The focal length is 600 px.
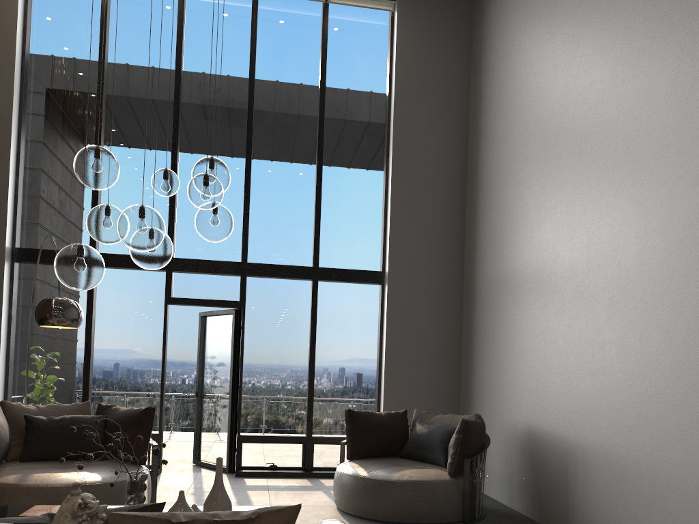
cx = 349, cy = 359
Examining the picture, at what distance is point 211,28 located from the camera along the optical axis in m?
7.20

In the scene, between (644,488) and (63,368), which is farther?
(63,368)

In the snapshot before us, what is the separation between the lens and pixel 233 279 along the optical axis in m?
7.18

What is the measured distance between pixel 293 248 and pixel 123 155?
7.35 feet

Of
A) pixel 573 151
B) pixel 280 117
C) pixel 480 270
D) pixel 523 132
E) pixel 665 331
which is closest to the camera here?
pixel 665 331

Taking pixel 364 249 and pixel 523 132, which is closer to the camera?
pixel 523 132

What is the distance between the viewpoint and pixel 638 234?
4.00 meters

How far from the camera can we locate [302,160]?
24.1 ft

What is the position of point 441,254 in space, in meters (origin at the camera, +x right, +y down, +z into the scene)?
(1.13, -1.28, 7.32)

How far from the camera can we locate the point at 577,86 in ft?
16.0

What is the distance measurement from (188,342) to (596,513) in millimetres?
21515

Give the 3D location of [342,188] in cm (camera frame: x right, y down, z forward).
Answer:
(-9, -212, 741)

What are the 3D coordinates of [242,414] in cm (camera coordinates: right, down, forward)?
(-128, 66, 717)

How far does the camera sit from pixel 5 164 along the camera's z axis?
655 cm

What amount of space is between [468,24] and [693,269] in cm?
539

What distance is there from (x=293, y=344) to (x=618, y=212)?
4089mm

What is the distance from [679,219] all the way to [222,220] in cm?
276

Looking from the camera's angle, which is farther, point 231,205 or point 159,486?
point 231,205

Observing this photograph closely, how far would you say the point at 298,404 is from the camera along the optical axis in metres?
7.28

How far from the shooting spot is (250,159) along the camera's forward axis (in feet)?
23.4

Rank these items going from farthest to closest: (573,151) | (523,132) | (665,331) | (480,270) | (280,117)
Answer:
1. (280,117)
2. (480,270)
3. (523,132)
4. (573,151)
5. (665,331)

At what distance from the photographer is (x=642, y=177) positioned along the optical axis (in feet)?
13.1

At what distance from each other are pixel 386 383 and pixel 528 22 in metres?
4.03
